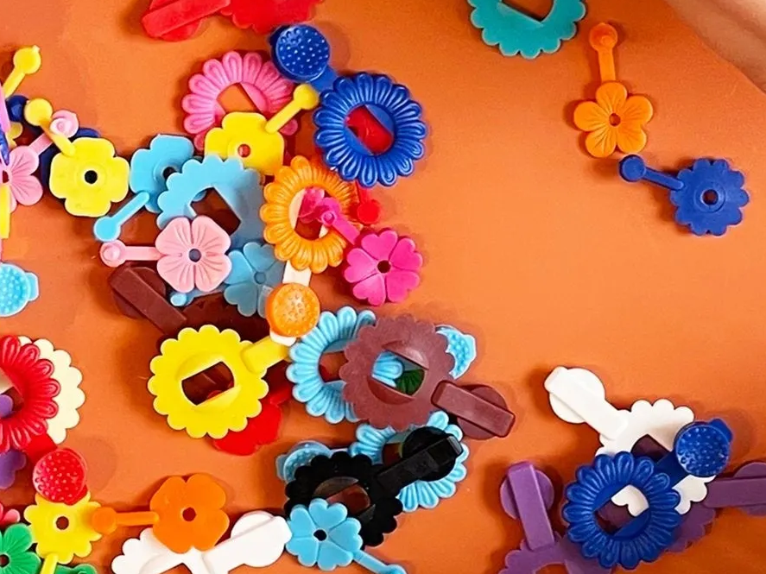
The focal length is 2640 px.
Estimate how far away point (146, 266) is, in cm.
68.9
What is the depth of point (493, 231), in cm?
69.2
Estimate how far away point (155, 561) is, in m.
0.689
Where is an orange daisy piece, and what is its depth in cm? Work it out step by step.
Position in the image: (612, 105)
Edge pixels: (602, 25), (618, 156)
Size in pixels = √((618 − 602)² + (156 − 25)²) = 132 px
Physical size ≈ 3.4 cm
Distance = focal length × physical size / size in pixels = 2640 × 3.4 / 132 = 68.0 cm
